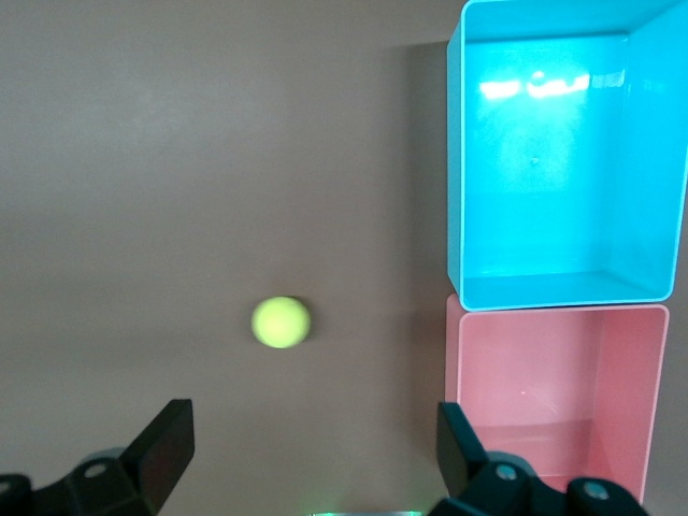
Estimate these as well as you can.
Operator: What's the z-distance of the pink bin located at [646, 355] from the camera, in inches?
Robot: Approx. 19.8in.
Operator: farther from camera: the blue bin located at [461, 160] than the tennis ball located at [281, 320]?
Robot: No.
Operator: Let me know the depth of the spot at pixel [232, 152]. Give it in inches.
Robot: Approx. 20.8in.
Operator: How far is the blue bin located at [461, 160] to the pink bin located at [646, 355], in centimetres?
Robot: Approx. 33.7cm.
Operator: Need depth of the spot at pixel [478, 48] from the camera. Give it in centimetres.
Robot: Approx. 50.0cm.
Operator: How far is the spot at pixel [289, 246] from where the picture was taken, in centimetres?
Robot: Approx. 55.5cm.
